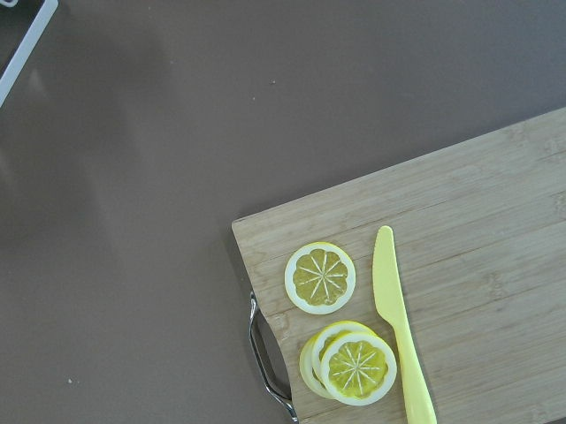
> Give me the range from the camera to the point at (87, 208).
36.8cm.
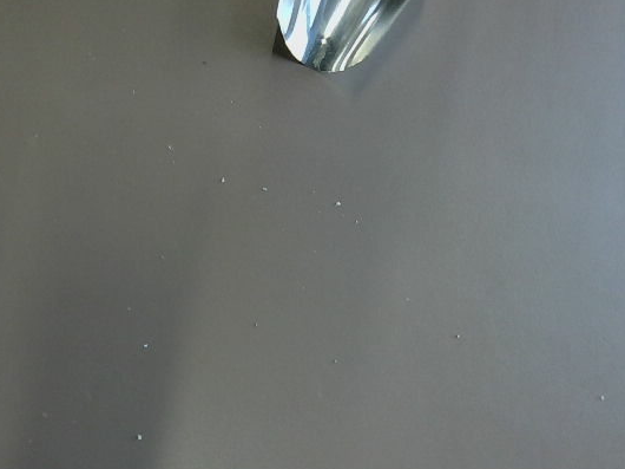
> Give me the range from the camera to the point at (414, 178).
38.3cm.
